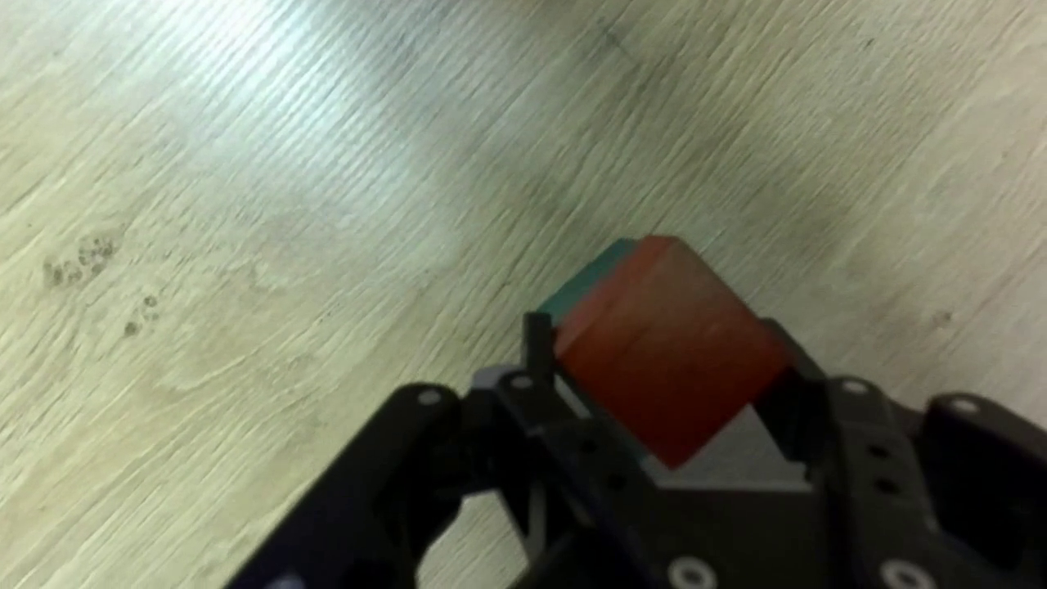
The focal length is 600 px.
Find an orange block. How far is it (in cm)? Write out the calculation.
Position in the image: (671, 352)
Edge pixels: (600, 282), (733, 416)
Apparent size = √((733 − 600)² + (416 − 282)²) = 189 px
Actual size ≈ 4.6 cm
Distance = focal length × actual size / apparent size = 600 × 4.6 / 189 = 14.6 cm
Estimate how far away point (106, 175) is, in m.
0.207
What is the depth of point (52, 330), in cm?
21.1
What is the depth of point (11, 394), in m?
0.212
